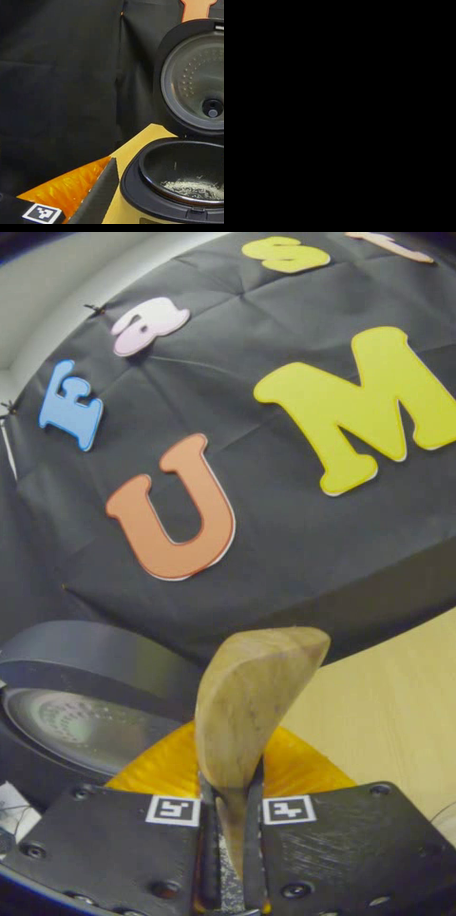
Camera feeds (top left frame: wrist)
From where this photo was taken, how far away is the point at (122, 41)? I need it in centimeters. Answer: Close to 92.5 cm.
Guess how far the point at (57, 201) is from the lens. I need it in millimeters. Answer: It's about 103 mm away.
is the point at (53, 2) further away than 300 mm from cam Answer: Yes
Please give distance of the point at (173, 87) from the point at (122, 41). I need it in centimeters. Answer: Looks like 65.4 cm.
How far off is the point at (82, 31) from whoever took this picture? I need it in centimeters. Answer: Maybe 83.1 cm.
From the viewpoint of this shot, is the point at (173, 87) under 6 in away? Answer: No
